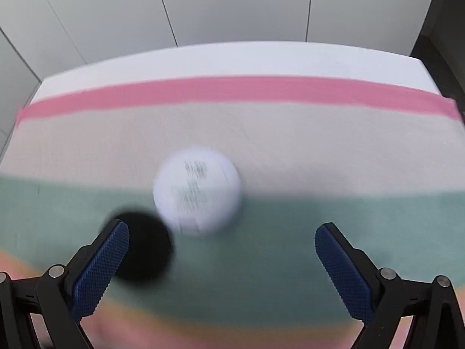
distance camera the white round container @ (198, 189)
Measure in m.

0.152

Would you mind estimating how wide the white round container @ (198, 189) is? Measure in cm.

6.2

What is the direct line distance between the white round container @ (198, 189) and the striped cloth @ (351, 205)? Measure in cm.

10.9

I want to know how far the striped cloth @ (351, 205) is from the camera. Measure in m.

0.146

